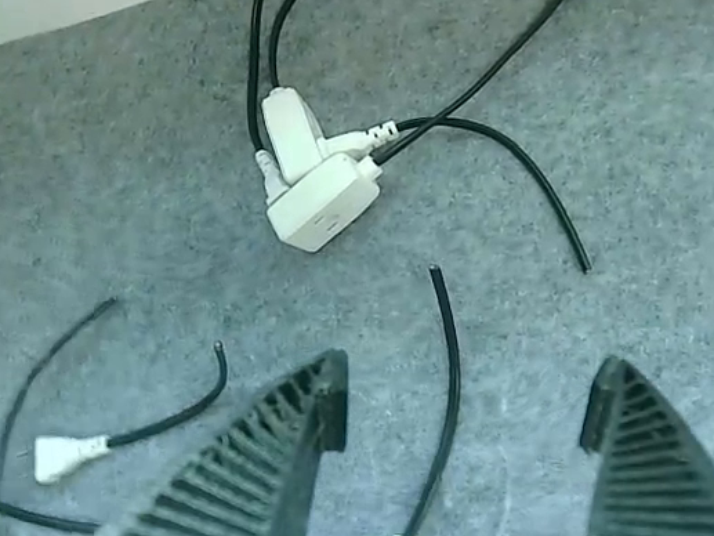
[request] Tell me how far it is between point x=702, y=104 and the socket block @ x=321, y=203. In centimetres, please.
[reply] 17.5 cm
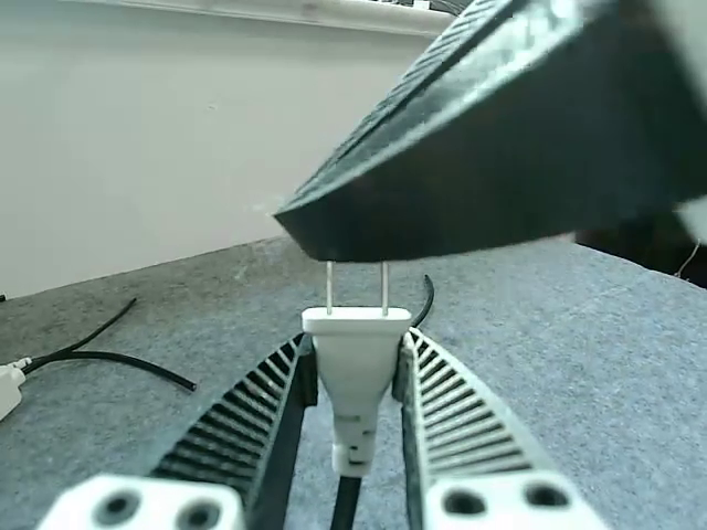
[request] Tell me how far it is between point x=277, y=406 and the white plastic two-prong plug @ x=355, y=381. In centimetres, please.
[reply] 3.4 cm
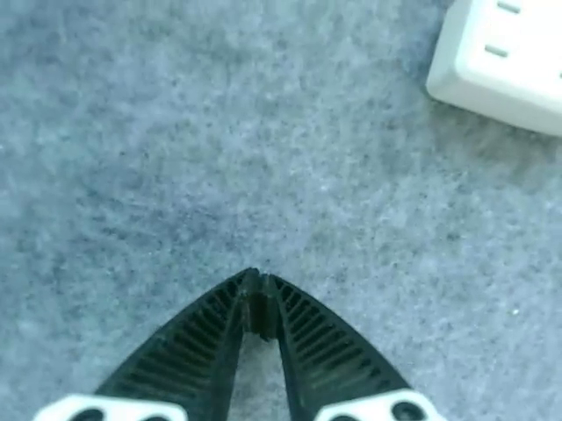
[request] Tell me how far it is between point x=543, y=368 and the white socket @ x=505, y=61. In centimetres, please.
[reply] 11.1 cm
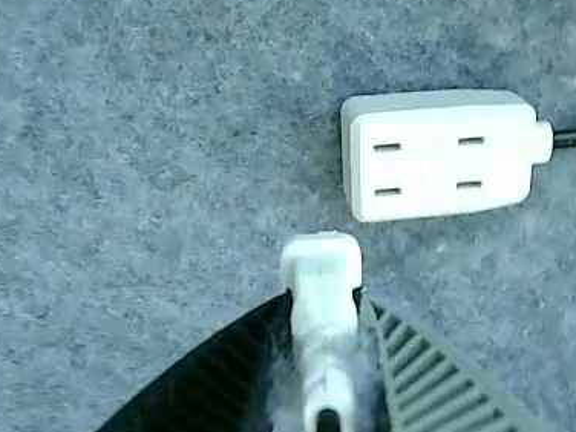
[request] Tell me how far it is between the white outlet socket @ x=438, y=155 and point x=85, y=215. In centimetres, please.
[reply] 10.4 cm
